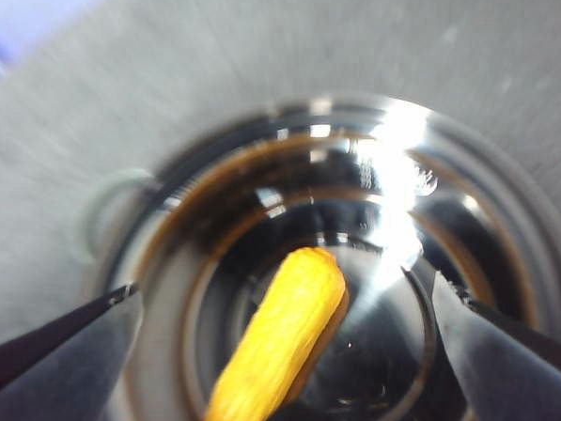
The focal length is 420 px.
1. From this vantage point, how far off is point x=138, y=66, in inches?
19.9
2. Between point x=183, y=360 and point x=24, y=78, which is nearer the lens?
point x=183, y=360
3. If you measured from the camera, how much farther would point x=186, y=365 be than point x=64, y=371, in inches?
6.7
